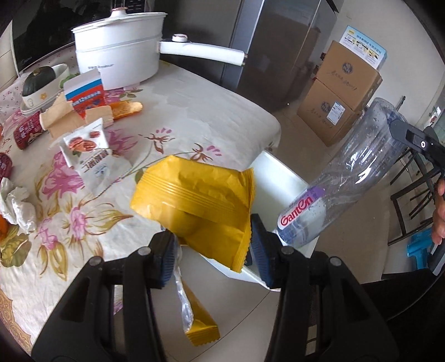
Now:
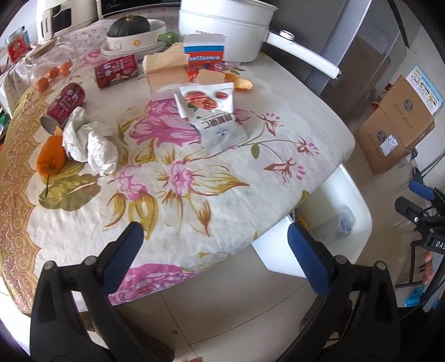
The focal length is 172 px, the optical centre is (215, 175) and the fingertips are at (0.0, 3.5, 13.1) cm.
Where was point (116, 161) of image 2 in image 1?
[34, 219]
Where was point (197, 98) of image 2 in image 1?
[78, 144]
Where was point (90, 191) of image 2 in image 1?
[26, 247]
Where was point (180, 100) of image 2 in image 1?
[65, 151]
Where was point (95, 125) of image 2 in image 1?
[16, 191]
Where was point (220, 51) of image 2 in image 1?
[98, 85]
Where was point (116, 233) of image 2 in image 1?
[47, 279]
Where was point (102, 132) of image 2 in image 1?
[21, 197]
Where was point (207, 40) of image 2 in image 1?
[84, 79]
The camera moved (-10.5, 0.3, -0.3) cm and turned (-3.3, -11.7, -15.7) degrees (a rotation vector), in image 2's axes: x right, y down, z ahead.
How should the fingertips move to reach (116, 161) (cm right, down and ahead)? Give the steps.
In image 1: (34, 219)
Lens distortion: too large to triangulate
Depth by eye ≈ 17.6 cm
Right of the camera ≈ -11.6 cm
Down from the camera ≈ -1.6 cm
Offset = (right, down, depth) - fingertips = (-11.6, -1.6, 17.6) - (0.0, 3.5, 13.1) = (-11.6, -5.1, 4.5) cm
Between the fingers? no
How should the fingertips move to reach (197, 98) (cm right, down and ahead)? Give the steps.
In image 1: (78, 144)
Lens distortion: too large to triangulate
Depth by eye ≈ 20.6 cm
Right of the camera ≈ -2.2 cm
Down from the camera ≈ -9.9 cm
Offset = (right, down, depth) - fingertips = (-2.2, -9.9, 20.6) - (0.0, 3.5, 13.1) = (-2.2, -13.4, 7.5) cm
Between the fingers? no
